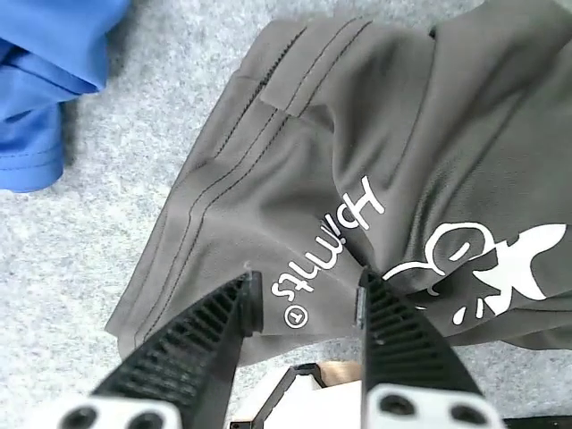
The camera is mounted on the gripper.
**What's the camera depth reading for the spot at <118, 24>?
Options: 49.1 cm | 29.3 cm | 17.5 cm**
17.5 cm

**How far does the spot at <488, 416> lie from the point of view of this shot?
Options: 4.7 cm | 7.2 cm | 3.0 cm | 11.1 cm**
7.2 cm

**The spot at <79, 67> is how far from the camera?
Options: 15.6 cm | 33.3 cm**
15.6 cm

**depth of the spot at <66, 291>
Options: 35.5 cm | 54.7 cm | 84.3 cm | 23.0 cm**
23.0 cm

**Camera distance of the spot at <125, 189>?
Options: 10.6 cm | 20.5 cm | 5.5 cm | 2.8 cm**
20.5 cm

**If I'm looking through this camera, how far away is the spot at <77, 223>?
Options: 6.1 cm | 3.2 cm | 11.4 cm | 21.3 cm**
21.3 cm

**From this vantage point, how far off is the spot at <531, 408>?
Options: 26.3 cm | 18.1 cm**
26.3 cm

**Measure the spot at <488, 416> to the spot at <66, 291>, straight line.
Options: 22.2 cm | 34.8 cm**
22.2 cm

